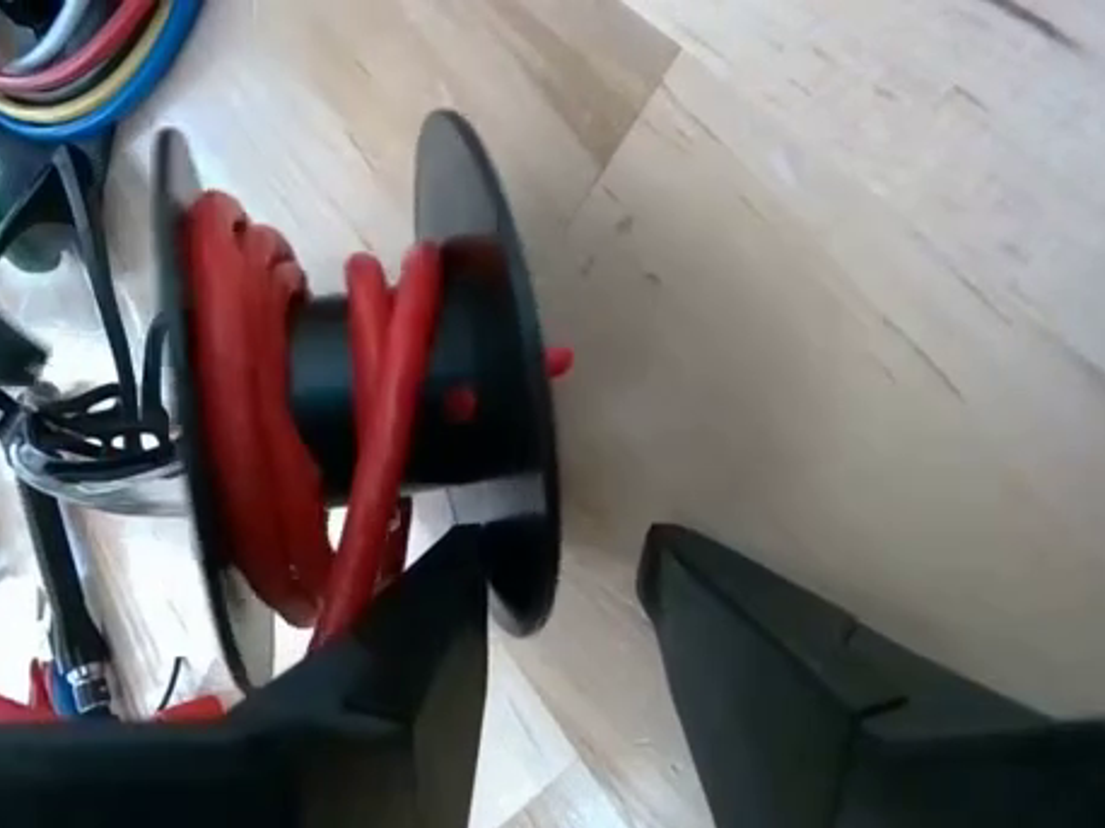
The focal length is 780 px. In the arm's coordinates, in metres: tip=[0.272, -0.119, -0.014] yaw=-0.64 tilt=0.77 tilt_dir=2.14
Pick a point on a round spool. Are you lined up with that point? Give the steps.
Round spool: pixel (483, 447)
Where the gripper would land if lowered straight down: (569, 561)
Offset right in the picture ≈ 0.003 m
Offset up in the picture ≈ 0.019 m
Picture right, in the arm's axes = (cos(yaw), sin(yaw)) = (cos(-0.64), sin(-0.64)) = (0.802, -0.597)
Picture up, in the arm's axes = (-sin(yaw), cos(yaw)) = (0.597, 0.802)
Move = offset right × picture right + offset up × picture up = 0.003 × (0.802, -0.597) + 0.019 × (0.597, 0.802) = (0.014, 0.013) m
Goal = tip + move = (0.272, -0.119) + (0.014, 0.013) = (0.286, -0.106) m
Length of the move = √(0.014² + 0.013²) = 0.019 m
Lined up (within 0.02 m)? 0.019 < 0.02, so yes
